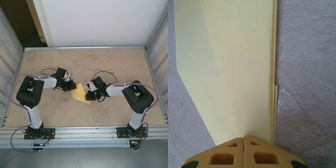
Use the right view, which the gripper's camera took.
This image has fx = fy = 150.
**Question:** To get the tool pointing straight at the layered paper @ (237, 75), which way do I go and by how much? Tell me briefly.
**Answer:** Move 0.005 meters to the left and 0.039 meters up.

**Question:** In the direction the gripper is pointing, how far off is the layered paper @ (237, 75)? Tell me briefly.
**Answer:** Around 0.017 meters forward.

